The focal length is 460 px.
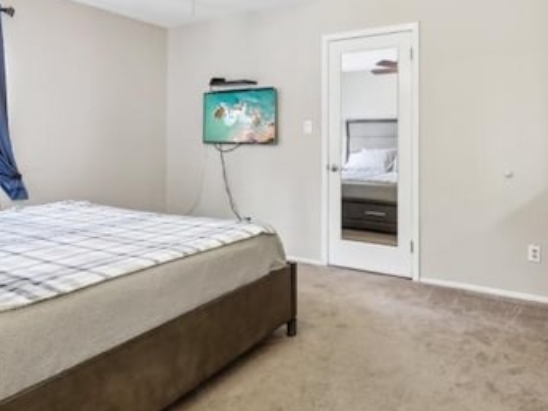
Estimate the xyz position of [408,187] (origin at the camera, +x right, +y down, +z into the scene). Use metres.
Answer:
(1.10, -0.16, 3.67)

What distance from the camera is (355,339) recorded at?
2.69m

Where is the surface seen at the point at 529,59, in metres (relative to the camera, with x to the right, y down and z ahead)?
(1.82, -1.04, 3.06)

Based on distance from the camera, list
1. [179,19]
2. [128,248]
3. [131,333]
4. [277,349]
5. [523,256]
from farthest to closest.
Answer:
1. [179,19]
2. [523,256]
3. [277,349]
4. [128,248]
5. [131,333]

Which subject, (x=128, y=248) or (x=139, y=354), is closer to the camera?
(x=139, y=354)

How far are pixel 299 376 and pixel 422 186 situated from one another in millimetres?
1926

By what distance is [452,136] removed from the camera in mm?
3415

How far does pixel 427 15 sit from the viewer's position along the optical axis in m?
3.42

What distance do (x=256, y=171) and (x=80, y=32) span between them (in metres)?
2.07

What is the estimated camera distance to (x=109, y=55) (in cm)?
442

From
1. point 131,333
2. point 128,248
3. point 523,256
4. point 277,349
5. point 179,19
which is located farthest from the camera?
point 179,19

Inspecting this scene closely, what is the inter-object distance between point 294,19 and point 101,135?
2157 millimetres

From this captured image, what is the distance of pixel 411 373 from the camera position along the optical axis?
2.32 m

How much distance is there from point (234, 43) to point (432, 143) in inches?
88.6

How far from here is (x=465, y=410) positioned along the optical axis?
202 cm

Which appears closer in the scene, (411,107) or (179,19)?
(411,107)

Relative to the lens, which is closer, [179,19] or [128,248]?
[128,248]

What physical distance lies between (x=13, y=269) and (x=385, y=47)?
3078 mm

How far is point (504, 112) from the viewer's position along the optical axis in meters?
3.20

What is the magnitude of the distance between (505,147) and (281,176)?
1.98 m

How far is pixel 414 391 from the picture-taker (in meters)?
2.17

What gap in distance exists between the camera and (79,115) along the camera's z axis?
4.21 metres

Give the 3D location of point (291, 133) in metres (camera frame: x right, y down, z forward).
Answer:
(0.18, -0.69, 4.25)
